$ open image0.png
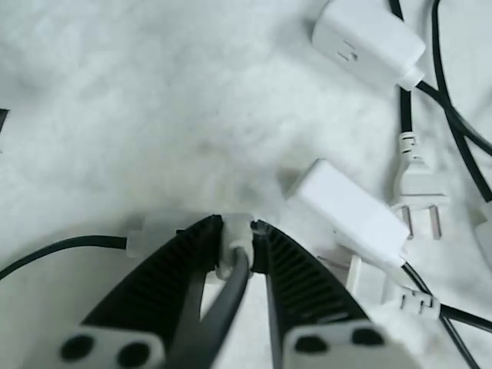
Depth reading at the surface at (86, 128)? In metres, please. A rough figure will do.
Depth: 0.18 m.
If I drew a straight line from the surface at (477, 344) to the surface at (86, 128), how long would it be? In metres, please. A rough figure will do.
I get 0.21 m.
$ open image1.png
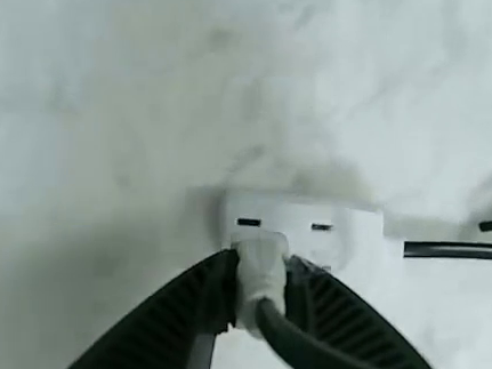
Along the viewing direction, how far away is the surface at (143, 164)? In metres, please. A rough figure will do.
Its depth is about 0.18 m.
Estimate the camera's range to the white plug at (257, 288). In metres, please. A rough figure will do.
The depth is 0.12 m.
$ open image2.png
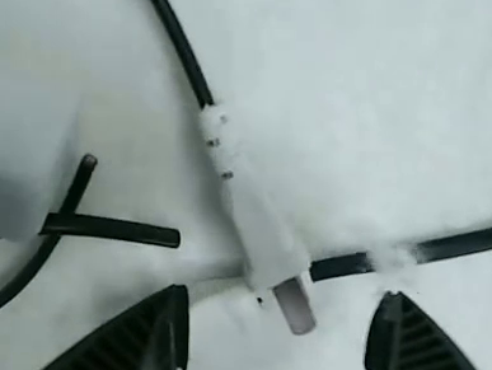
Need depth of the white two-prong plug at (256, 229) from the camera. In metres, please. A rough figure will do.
It's roughly 0.14 m from the lens.
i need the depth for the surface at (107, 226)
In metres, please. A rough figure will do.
About 0.13 m from the camera.
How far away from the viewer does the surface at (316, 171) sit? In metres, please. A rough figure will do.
Approximately 0.13 m.
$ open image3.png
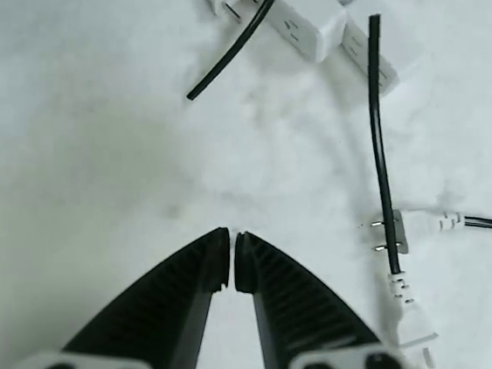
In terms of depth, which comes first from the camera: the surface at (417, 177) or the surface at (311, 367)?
Closer: the surface at (311, 367)
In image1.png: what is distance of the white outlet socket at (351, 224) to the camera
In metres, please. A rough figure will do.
About 0.17 m.
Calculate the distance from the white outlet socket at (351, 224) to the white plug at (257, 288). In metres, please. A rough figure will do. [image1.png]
It comes to 0.06 m.
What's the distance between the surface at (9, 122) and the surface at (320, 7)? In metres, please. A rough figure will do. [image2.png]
I'd say 0.06 m.
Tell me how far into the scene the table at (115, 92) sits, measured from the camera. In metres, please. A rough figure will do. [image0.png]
It's about 0.18 m away.
